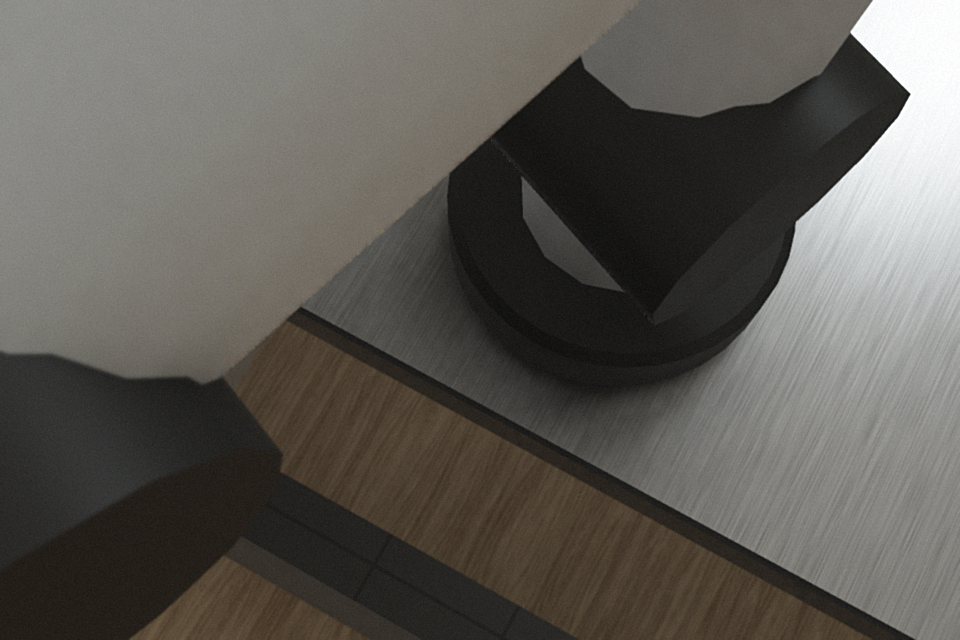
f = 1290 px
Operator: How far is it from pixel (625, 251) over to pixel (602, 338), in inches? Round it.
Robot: The distance is about 4 inches.
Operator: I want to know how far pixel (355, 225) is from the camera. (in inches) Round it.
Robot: Looks like 8 inches.
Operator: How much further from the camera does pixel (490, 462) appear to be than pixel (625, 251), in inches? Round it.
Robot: 32 inches farther.
